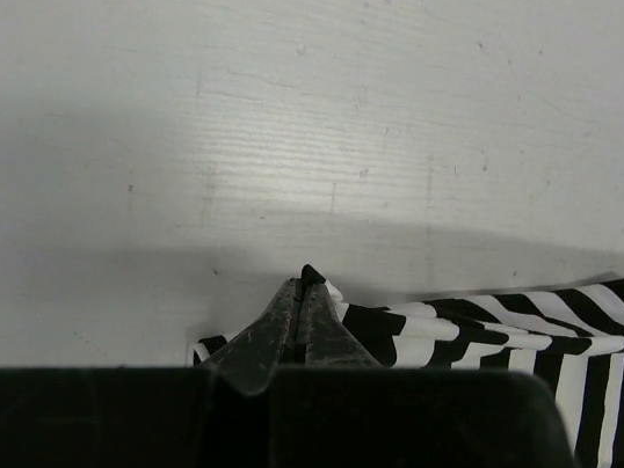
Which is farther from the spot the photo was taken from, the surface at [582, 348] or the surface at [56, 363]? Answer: the surface at [582, 348]
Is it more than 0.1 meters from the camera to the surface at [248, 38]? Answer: yes
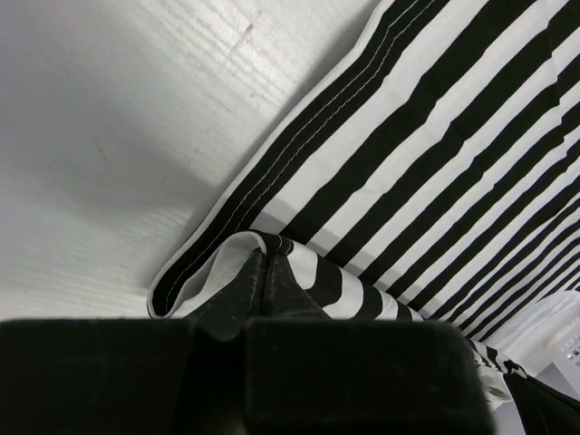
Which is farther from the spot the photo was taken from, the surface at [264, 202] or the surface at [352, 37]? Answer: the surface at [264, 202]
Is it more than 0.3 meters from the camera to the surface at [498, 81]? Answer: no
